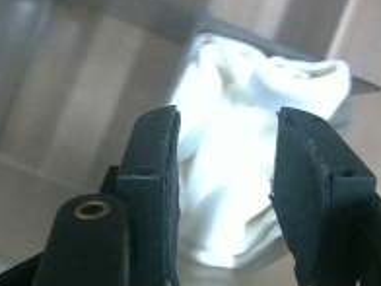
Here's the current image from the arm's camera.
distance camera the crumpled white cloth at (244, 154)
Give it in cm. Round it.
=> Somewhere near 14 centimeters.
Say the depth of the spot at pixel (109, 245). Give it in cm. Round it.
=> That's 6 centimeters.
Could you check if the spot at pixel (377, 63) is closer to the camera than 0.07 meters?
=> No
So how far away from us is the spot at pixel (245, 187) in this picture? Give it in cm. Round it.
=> Depth: 14 centimeters.
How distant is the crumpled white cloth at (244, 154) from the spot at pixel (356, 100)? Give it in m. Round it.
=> It's about 0.04 meters.
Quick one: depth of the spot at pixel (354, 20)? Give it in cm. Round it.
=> Around 17 centimeters.
